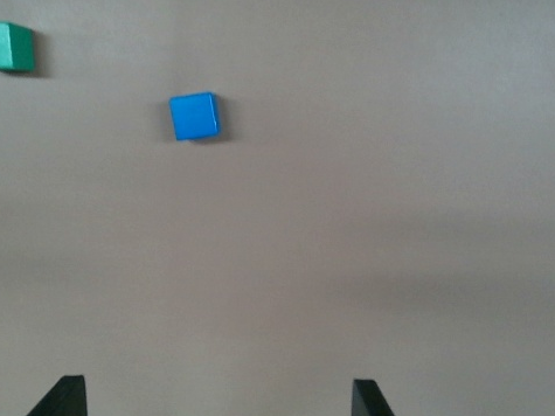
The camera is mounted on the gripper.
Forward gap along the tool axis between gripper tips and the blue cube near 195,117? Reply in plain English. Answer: Along the gripper's pointing direction, the blue cube near 195,117 lies ahead of the fingertips by 0.377 m.
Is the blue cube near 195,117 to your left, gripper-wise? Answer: Yes
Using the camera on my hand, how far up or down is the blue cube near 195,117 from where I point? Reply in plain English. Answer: In the wrist view, the vertical jog that puts the tool tip in line with the blue cube near 195,117 is 0.141 m up.
